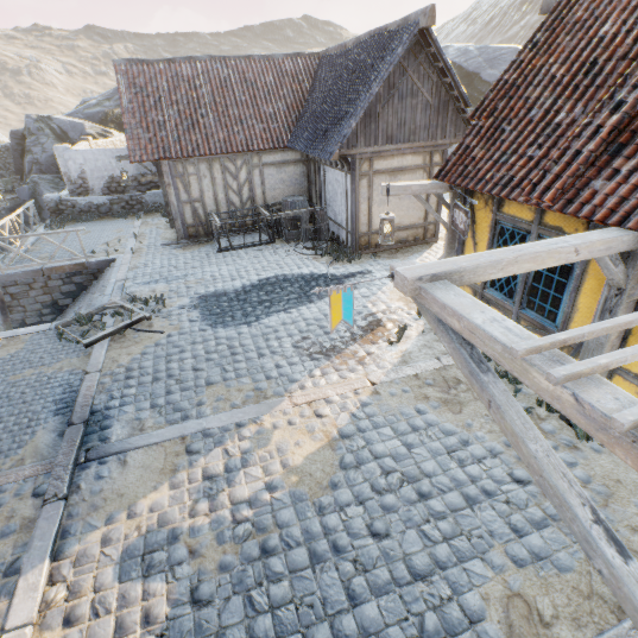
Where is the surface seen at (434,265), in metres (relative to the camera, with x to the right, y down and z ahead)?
(1.10, -0.52, 3.66)

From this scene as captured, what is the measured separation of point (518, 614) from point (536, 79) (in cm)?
748

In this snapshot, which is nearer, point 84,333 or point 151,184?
point 84,333

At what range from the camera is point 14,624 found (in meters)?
3.74

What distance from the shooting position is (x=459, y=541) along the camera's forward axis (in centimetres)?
435

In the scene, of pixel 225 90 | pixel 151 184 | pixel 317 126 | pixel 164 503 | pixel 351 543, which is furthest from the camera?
pixel 151 184

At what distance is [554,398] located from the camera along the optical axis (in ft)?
7.72

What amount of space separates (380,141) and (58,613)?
11282mm

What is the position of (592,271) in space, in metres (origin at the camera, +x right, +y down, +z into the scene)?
(3.66, -0.65, 5.18)

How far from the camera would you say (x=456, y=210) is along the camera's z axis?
685cm

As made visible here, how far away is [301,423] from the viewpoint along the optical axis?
5.96 m

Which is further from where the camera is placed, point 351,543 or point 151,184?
point 151,184

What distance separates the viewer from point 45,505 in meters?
4.83

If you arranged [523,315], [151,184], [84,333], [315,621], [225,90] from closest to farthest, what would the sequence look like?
[315,621], [523,315], [84,333], [225,90], [151,184]

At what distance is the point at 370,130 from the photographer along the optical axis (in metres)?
10.4

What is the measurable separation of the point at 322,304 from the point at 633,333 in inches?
232

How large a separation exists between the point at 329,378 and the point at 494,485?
2995 millimetres

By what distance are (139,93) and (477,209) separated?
12.5 m

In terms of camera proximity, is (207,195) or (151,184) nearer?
(207,195)

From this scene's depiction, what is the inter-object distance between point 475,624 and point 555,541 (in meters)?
1.35

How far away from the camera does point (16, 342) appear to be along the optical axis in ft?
27.8

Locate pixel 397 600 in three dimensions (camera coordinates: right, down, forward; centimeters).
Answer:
(77, 278, 388)

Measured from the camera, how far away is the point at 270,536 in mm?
4462
